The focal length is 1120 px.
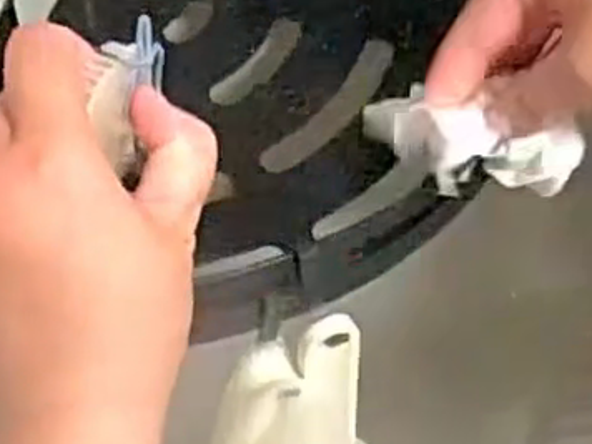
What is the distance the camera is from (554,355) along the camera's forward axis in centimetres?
132.3

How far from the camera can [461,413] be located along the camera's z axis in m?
1.374

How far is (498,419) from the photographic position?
1.365 metres

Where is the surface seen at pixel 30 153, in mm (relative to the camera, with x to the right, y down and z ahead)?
(-79, -20, 332)

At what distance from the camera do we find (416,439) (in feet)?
4.566

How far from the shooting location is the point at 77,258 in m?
0.333

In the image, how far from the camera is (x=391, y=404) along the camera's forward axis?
1.388m

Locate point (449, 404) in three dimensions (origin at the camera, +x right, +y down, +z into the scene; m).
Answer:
(0.189, 0.227, 1.374)

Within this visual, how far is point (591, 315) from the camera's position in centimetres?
129.1

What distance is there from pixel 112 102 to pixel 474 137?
0.134 meters

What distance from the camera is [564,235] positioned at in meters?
1.288

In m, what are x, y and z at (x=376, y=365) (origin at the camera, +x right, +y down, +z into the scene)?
(0.099, 0.178, 1.380)

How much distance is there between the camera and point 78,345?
1.100 feet
